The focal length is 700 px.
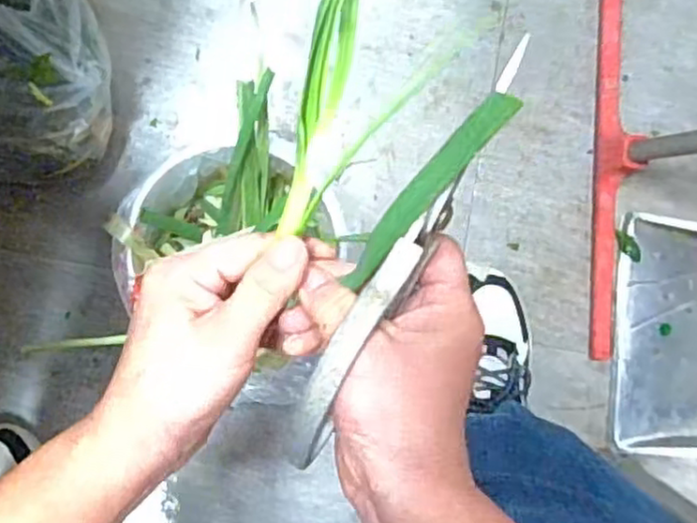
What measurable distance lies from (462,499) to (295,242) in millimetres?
125

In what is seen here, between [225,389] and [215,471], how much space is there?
0.551 m

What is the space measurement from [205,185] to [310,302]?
16.38 inches

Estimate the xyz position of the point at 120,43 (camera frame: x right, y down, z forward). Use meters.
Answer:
(-0.264, -0.252, 0.775)

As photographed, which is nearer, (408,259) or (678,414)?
(408,259)

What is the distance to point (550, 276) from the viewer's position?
81.9cm

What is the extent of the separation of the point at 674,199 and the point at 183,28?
58.6 cm

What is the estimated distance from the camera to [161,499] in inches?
31.63

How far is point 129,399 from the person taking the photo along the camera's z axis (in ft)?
0.944

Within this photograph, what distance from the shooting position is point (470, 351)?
0.995 ft

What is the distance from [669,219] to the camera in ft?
2.700

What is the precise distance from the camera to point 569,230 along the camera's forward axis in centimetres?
81.9

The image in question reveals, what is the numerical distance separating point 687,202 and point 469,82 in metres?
0.278

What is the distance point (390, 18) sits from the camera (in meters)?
0.799

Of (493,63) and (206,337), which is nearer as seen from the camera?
(206,337)

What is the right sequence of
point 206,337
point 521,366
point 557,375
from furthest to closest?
point 557,375
point 521,366
point 206,337

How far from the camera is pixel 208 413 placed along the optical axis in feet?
0.984

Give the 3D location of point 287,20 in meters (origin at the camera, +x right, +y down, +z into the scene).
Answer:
(-0.072, -0.277, 0.787)

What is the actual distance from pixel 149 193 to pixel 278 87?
24.3 centimetres

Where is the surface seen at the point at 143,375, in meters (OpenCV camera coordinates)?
(-0.087, 0.048, 0.289)

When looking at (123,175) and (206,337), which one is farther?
(123,175)

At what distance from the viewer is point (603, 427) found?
0.830 metres

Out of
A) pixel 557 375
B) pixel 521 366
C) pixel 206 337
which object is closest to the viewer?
pixel 206 337
